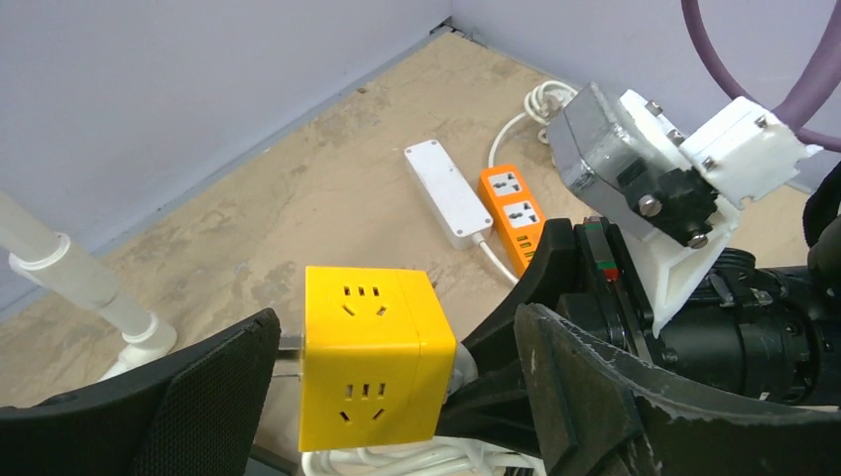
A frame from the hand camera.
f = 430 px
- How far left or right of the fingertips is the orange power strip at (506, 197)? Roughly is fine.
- Something like 10cm to the right.
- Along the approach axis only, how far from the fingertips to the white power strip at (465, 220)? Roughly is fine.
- Approx. 26cm.
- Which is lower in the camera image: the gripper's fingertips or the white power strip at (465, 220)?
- The gripper's fingertips are lower in the camera image.
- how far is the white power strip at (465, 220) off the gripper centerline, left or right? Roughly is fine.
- Estimate: 5cm to the right.
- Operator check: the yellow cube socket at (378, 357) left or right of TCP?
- Left for the yellow cube socket at (378, 357).
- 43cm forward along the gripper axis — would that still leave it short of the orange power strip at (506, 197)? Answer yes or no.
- no
